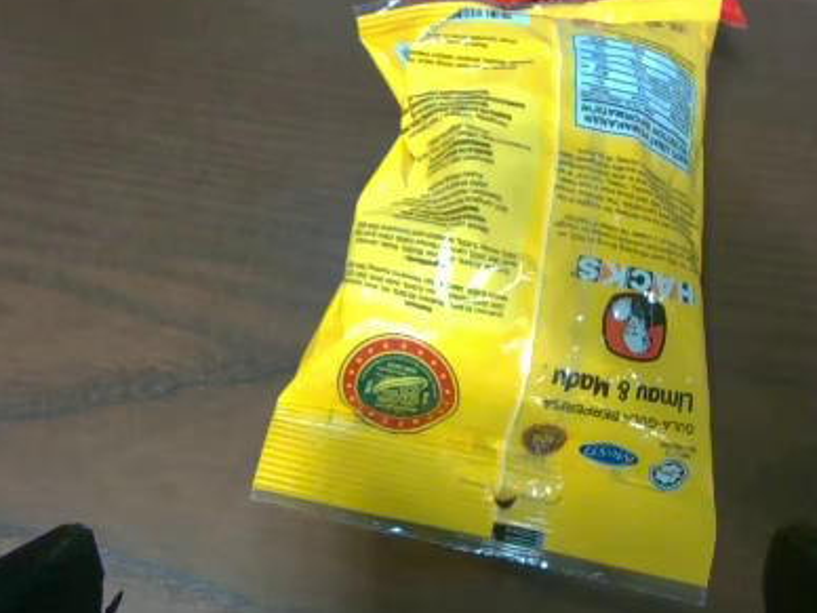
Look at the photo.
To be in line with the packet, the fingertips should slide 16 millimetres right.
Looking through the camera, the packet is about 162 millimetres away.
